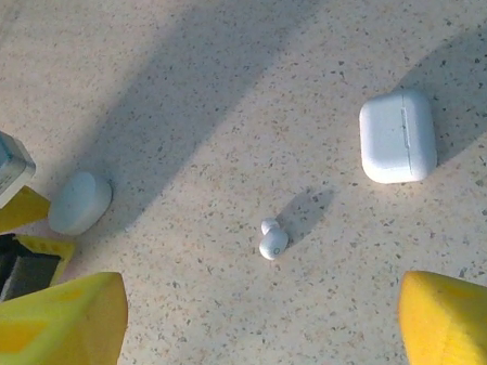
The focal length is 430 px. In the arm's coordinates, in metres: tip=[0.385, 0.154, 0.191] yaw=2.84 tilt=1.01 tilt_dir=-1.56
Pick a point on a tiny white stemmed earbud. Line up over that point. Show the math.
Tiny white stemmed earbud: pixel (272, 240)
Spot straight below the gripper: (402, 330)
Gap right in the picture ≈ -0.072 m
Gap up in the picture ≈ 0.055 m
Picture right, in the arm's axes = (cos(yaw), sin(yaw)) = (cos(2.84), sin(2.84)) = (-0.955, 0.297)
Picture up, in the arm's axes = (-sin(yaw), cos(yaw)) = (-0.297, -0.955)
Move = gap right × picture right + gap up × picture up = -0.072 × (-0.955, 0.297) + 0.055 × (-0.297, -0.955) = (0.052, -0.074) m
New position = tip + move = (0.385, 0.154) + (0.052, -0.074) = (0.437, 0.080) m
Length of the move = √(0.052² + (-0.074)²) = 0.090 m
Lined up to begin with (within 0.02 m)? 0.090 ≥ 0.02, so no
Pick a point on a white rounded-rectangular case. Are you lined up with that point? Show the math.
White rounded-rectangular case: pixel (398, 135)
Spot straight below the gripper: (402, 330)
Gap right in the picture ≈ 0.018 m
Gap up in the picture ≈ 0.106 m
Picture right, in the arm's axes = (cos(yaw), sin(yaw)) = (cos(2.84), sin(2.84)) = (-0.955, 0.297)
Picture up, in the arm's axes = (-sin(yaw), cos(yaw)) = (-0.297, -0.955)
Move = gap right × picture right + gap up × picture up = 0.018 × (-0.955, 0.297) + 0.106 × (-0.297, -0.955) = (-0.049, -0.096) m
New position = tip + move = (0.385, 0.154) + (-0.049, -0.096) = (0.336, 0.058) m
Length of the move = √((-0.049)² + (-0.096)²) = 0.108 m
Lined up (within 0.02 m)? 0.108 ≥ 0.02, so no
